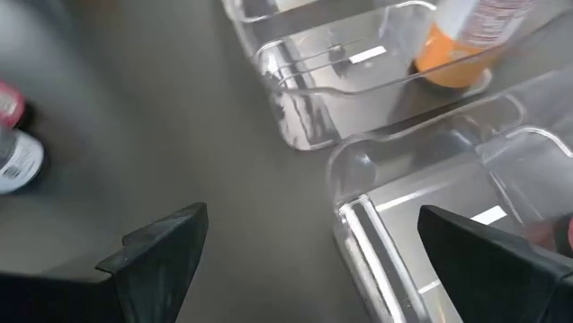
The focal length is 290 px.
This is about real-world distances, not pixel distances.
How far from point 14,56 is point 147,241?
43.5 centimetres

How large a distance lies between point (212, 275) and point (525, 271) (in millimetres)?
223

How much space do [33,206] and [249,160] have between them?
0.21 m

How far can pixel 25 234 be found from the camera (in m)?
0.27

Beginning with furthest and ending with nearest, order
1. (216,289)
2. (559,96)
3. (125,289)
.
(559,96)
(216,289)
(125,289)

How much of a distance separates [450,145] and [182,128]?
0.27 m

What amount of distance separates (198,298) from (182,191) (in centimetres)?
9.5

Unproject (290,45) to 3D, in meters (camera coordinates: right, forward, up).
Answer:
(0.004, 0.338, 0.133)

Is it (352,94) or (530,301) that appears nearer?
(530,301)

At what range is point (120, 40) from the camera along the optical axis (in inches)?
14.16

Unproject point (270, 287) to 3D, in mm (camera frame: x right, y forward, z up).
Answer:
(-13, 237, -102)

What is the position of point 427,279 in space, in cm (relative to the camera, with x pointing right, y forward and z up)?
(11.5, 23.5, -9.6)

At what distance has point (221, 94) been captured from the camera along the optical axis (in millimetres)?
316

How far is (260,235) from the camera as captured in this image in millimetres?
253

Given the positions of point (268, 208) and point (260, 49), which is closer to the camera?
point (268, 208)

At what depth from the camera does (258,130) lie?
11.66 inches

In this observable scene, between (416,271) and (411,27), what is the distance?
0.884ft

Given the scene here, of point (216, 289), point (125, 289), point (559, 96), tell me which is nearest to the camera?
point (125, 289)

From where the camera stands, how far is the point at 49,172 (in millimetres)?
289

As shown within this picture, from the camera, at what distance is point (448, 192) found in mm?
260

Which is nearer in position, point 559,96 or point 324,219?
point 324,219

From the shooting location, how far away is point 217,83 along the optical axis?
324 mm

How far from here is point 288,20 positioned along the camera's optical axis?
35.4 cm
